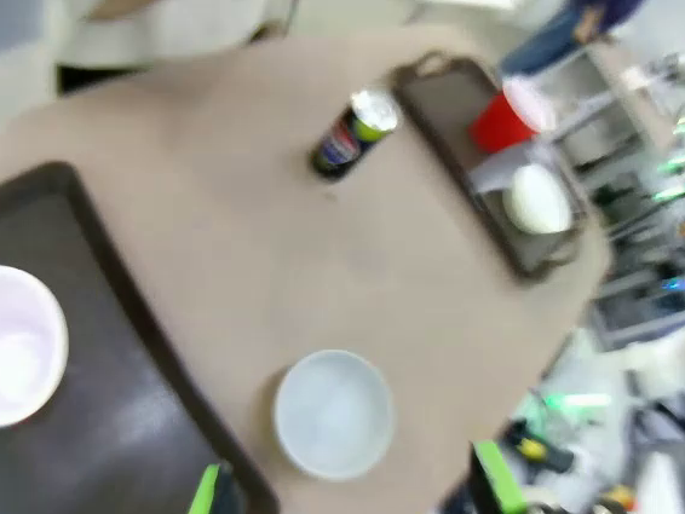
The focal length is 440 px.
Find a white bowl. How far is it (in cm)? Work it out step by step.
Location: (335, 414)
Opposite edges: (333, 350), (333, 480)
Span in the image = 480 - 350 = 130 px
True span ~ 11.6 cm
Depth = focal length * true span / span in the image = 440 * 11.6 / 130 = 39.3 cm
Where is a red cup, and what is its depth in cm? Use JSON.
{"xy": [502, 123], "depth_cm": 58.3}
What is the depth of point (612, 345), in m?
2.212
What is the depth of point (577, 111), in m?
1.821
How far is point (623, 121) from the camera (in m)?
2.401
